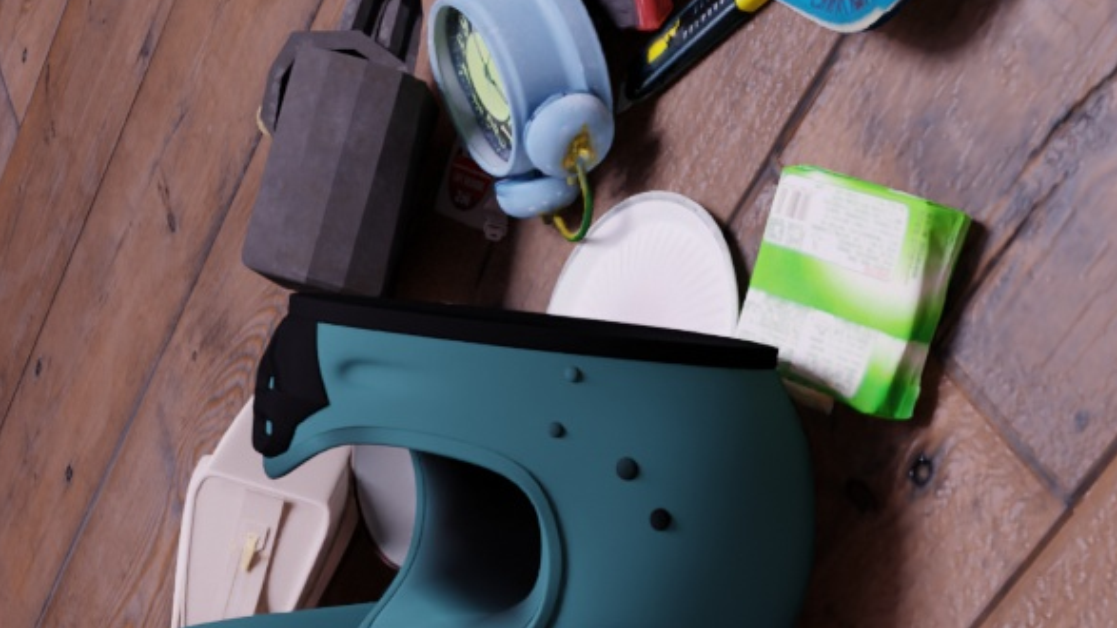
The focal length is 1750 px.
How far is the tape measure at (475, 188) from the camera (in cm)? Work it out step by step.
Endpoints: (438, 188), (509, 226)
Physical size ≈ 4.7 cm
Size in the image = sqrt((509 - 438)^2 + (226 - 188)^2) = 81 px
Distance from the camera = focal length * physical size / size in the image = 1750 * 4.7 / 81 = 101.5 cm
